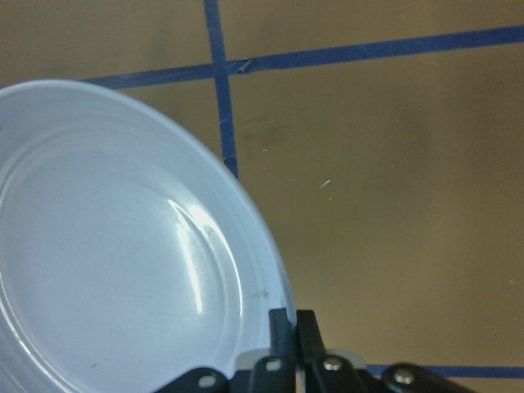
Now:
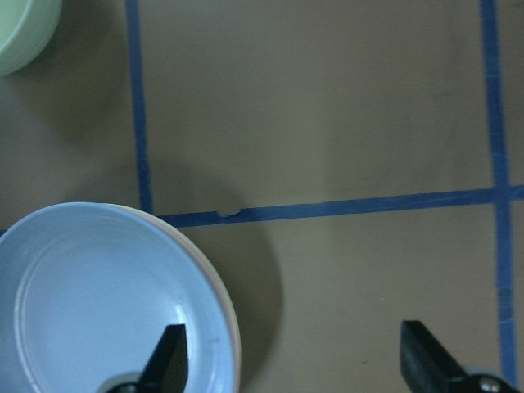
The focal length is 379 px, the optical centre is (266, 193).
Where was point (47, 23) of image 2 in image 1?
out of view
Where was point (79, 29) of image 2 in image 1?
out of view
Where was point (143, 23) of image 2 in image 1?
out of view
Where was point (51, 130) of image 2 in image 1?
out of view
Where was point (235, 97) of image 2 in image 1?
out of view
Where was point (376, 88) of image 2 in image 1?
out of view
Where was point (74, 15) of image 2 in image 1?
out of view
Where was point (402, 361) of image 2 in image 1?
on the gripper
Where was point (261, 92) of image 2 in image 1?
out of view
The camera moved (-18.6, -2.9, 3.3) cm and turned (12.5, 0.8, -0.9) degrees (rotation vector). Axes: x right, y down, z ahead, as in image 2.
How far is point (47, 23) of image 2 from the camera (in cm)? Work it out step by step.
Match in image 1: out of view, so can't triangulate
Estimated depth ≈ 25.7 cm
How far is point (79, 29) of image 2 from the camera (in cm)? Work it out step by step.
Match in image 1: out of view, so can't triangulate
Estimated depth ≈ 28.3 cm
